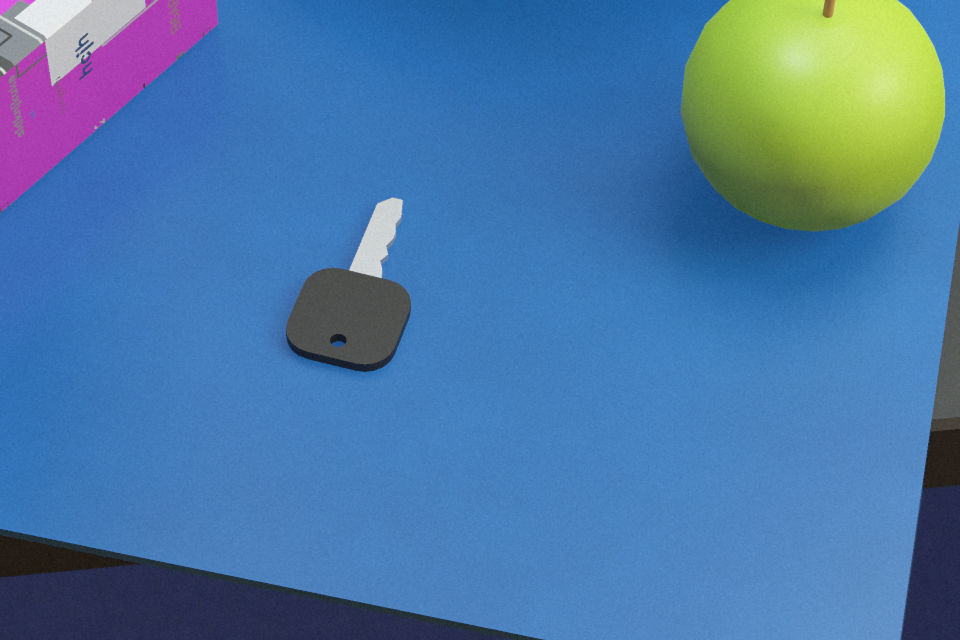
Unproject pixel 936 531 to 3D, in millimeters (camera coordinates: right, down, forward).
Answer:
(305, 141, 1717)

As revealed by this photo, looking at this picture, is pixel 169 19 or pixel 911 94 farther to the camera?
pixel 169 19

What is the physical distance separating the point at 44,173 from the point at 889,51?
209 millimetres

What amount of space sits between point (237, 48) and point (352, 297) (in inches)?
3.61

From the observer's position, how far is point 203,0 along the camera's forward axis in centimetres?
66.1

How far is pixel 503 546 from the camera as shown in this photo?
1.878 ft

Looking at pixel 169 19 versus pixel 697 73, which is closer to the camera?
pixel 697 73

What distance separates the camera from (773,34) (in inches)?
23.49

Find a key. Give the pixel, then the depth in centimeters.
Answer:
(354, 304), 61.1 centimeters

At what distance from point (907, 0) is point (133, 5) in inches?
8.11

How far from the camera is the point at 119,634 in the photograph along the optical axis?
1.65 metres

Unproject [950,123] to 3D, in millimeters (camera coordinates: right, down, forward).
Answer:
(120, -50, 658)

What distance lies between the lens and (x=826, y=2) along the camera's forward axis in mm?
594

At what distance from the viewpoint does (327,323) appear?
1.994 ft

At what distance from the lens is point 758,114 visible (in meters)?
0.59

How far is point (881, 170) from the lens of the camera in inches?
23.58

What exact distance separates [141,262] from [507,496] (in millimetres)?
111
